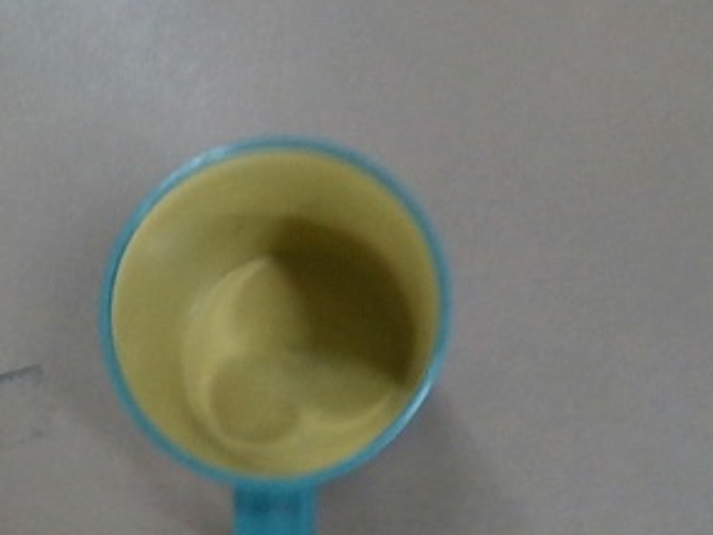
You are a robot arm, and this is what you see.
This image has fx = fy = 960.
Question: Give me the range from the camera to the surface at x=590, y=429. (in centimetres) Return JSON.
Answer: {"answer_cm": 31.4}

Question: In the actual world, the surface at x=85, y=323 is how far from the cup at x=273, y=313, in centimetres? Return JSON.
Answer: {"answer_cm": 6.6}

Question: What's the distance between the surface at x=107, y=400 and the surface at x=590, y=429, in centimetres? Return JSON.
Answer: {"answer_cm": 15.8}

Question: Work out how far the surface at x=704, y=320 is from the surface at x=345, y=87. (in centimetres) Return JSON.
Answer: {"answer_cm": 14.5}

Question: Where along the depth axis is the surface at x=251, y=387, counting from the camera, in centimetres? Return JSON.
Answer: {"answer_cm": 30.5}

Question: depth from camera for the cup at x=273, y=313
(in centimetres) Return JSON.
Answer: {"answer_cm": 30.7}

